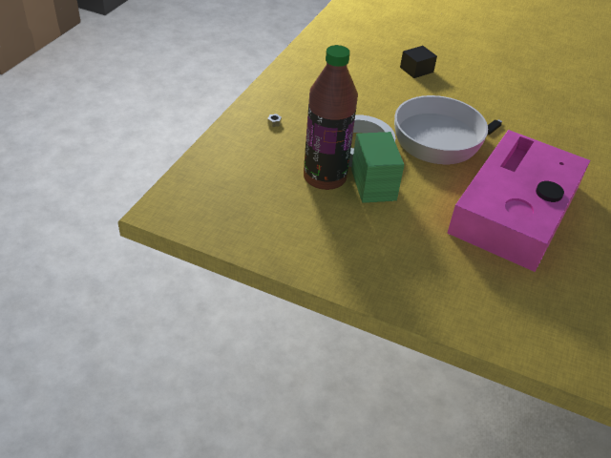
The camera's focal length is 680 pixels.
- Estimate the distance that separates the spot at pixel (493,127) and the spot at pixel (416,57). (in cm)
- 19 cm
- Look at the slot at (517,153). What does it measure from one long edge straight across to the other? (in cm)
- 2 cm
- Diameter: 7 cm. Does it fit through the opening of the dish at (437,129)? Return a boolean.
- True
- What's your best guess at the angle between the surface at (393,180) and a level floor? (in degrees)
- 90°
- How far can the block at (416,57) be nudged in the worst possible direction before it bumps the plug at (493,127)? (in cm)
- 17 cm
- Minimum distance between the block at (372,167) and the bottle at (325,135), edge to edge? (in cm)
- 1 cm
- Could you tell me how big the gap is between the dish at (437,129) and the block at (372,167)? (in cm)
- 5 cm
